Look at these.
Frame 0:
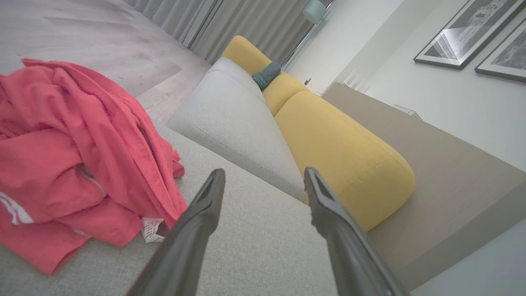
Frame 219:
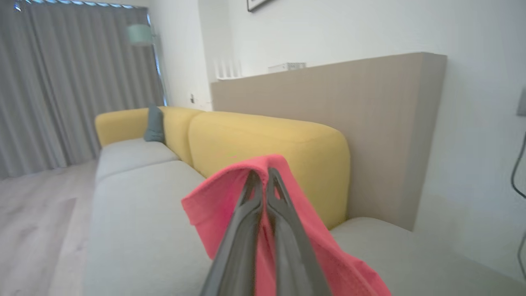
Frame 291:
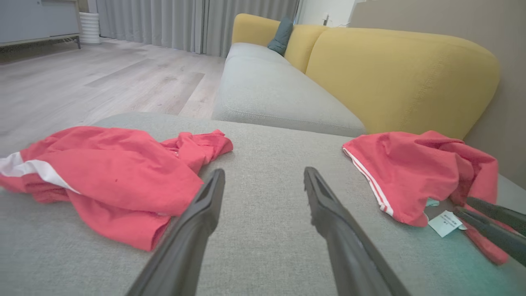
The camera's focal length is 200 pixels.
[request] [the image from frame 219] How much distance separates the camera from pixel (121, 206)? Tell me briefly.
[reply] About 87.0 centimetres.
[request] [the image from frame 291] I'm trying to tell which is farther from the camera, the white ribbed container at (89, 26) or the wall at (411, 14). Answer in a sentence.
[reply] The white ribbed container is farther.
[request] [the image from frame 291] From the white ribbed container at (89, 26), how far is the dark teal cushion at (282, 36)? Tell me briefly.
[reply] 242.4 centimetres or so.
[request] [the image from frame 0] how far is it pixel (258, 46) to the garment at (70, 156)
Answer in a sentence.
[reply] It comes to 381.3 centimetres.
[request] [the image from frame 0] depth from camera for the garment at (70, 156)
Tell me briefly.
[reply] About 16.4 centimetres from the camera.
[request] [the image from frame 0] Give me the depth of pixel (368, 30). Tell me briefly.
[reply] Looks like 182.4 centimetres.
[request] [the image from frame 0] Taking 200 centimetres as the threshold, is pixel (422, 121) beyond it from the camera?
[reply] no
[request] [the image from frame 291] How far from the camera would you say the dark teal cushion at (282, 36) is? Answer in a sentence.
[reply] I'd estimate 221.2 centimetres.
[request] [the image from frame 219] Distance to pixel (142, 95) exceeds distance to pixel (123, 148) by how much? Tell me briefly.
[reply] Approximately 120.4 centimetres.
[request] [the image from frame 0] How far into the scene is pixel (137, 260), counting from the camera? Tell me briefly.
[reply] Roughly 19.9 centimetres.
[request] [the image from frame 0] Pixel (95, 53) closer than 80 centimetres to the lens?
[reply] no
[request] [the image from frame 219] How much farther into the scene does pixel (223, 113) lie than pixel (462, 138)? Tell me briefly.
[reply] Just about 56.6 centimetres.
